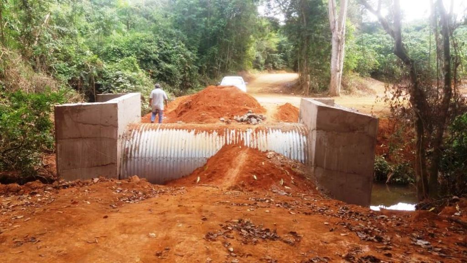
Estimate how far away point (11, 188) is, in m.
7.195
